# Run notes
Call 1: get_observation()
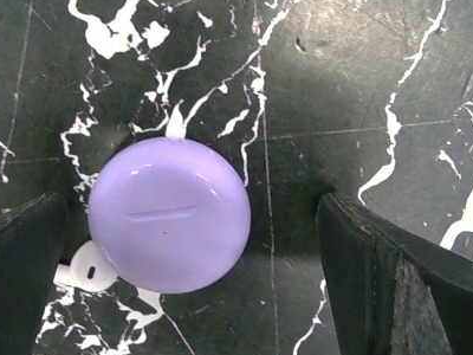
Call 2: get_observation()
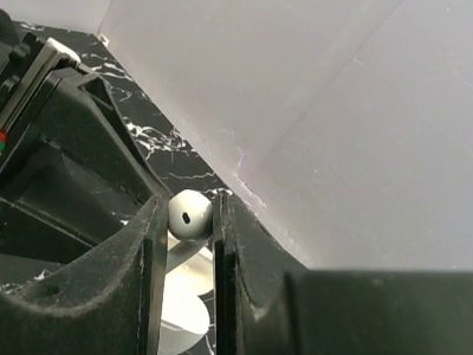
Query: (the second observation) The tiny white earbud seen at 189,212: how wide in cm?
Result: 1.4cm
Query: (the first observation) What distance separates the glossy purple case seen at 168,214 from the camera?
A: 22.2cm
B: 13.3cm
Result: B
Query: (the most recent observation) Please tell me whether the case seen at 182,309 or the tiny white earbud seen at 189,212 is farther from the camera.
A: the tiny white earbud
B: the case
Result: B
